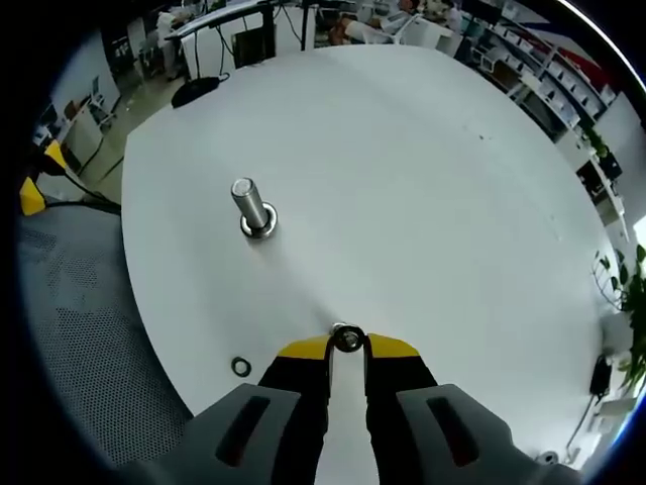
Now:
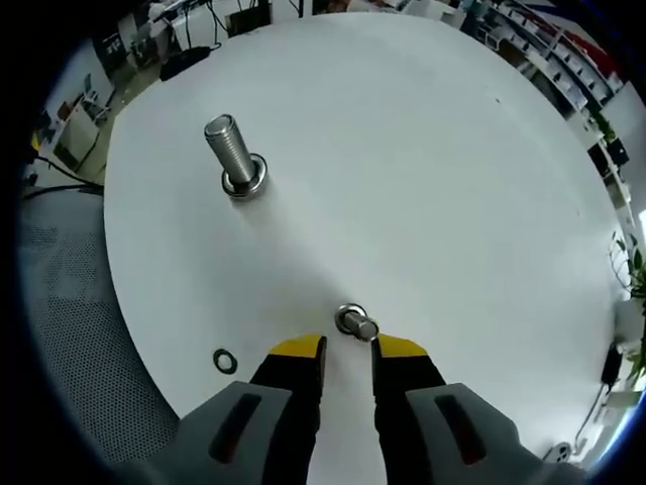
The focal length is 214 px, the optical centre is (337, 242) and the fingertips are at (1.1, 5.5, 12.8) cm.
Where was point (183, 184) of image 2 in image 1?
[202, 219]
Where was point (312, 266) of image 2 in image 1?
[314, 294]
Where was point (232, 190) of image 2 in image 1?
[249, 233]
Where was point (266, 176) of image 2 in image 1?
[277, 222]
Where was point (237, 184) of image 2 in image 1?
[254, 228]
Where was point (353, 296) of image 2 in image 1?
[348, 318]
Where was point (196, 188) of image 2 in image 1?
[212, 222]
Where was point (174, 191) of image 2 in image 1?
[193, 224]
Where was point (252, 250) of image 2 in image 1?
[266, 281]
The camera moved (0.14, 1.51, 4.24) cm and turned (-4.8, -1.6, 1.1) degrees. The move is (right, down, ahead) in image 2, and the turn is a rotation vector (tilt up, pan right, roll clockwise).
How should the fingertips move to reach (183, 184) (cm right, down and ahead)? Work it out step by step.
Same point in image 1: (202, 219)
Lens distortion: too large to triangulate
Estimated depth: about 15.2 cm
Right of the camera: about -14.1 cm
Down from the camera: about -5.3 cm
From the fingertips = (right, down, depth) - fingertips = (-14.1, -5.3, 15.2) - (1.1, 5.5, 12.8) = (-15.2, -10.8, 2.4) cm
Between the fingers? no
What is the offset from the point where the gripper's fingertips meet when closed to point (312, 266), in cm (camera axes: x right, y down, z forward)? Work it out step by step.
Same point in image 1: (314, 294)
Lens distortion: too large to triangulate
Estimated depth: about 14.1 cm
Right of the camera = (x - centre x) * depth / focal length = (312 - 337) * 14.1 / 214 = -1.6 cm
Down from the camera = (y - centre y) * depth / focal length = (266 - 242) * 14.1 / 214 = 1.6 cm
From the fingertips = (right, down, depth) - fingertips = (-1.6, 1.6, 14.1) - (1.1, 5.5, 12.8) = (-2.7, -3.9, 1.3) cm
Between the fingers? no
